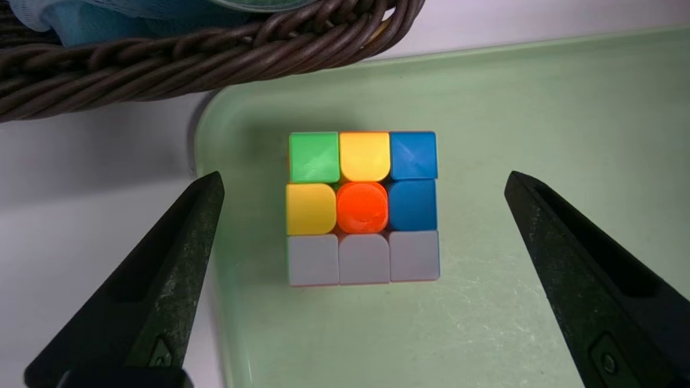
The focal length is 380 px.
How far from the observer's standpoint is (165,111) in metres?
0.189

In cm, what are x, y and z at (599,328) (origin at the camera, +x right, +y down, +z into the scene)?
(5.3, 2.8, 8.0)

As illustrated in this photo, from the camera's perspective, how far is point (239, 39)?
106 mm

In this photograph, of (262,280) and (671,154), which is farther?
(671,154)

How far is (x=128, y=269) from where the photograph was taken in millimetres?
79

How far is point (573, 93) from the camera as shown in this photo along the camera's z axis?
0.212m

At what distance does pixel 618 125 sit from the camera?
0.702 feet

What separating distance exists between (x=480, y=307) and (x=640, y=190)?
0.366 ft

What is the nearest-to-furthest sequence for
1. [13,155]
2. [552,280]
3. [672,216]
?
[552,280] < [13,155] < [672,216]

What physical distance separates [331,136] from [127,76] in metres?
0.068

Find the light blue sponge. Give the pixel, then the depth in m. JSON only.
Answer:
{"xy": [76, 13], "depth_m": 0.120}

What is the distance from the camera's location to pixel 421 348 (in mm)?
197

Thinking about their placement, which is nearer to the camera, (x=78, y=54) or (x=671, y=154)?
(x=78, y=54)

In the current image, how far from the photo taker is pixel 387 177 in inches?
5.68

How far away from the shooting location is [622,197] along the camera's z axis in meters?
0.212

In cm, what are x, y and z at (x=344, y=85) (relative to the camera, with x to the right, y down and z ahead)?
(-0.1, -5.7, 19.8)

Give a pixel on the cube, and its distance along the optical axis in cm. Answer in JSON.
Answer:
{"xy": [363, 207], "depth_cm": 14.0}

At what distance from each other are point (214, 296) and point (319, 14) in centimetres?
14.3

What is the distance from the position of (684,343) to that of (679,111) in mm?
212
